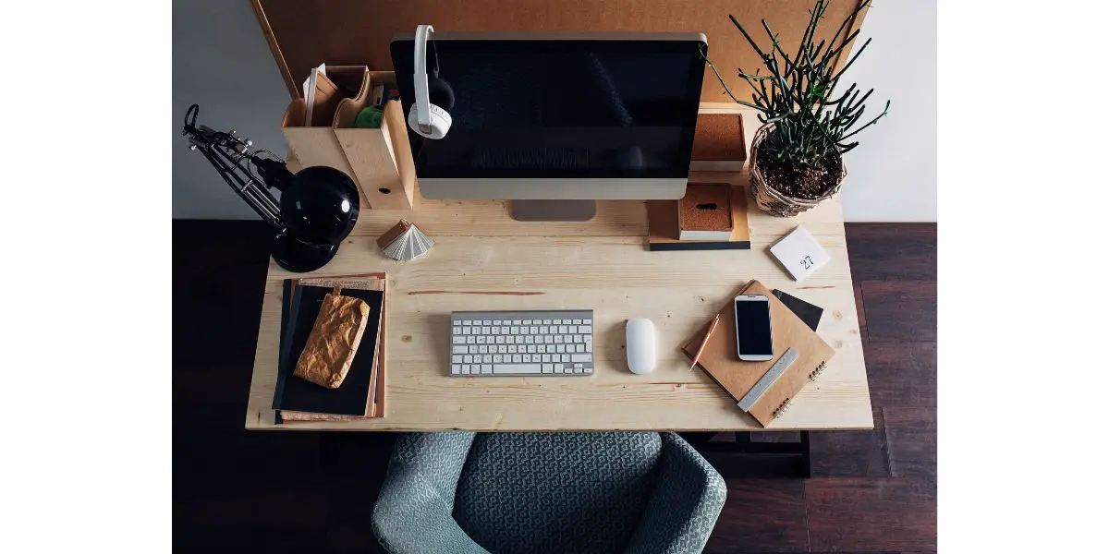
- the imac monitor at <556, 116> tip-to-tip length: 0.52 metres
- the white wireless keyboard at <521, 343> tip-to-tip length: 0.28 metres
- the black notebook at <295, 345> breadth: 0.18 metres
- width of the brown leather notebook at <754, 370>: 0.24 metres
- the wooden desk organizer at <359, 144> real width: 0.22 metres
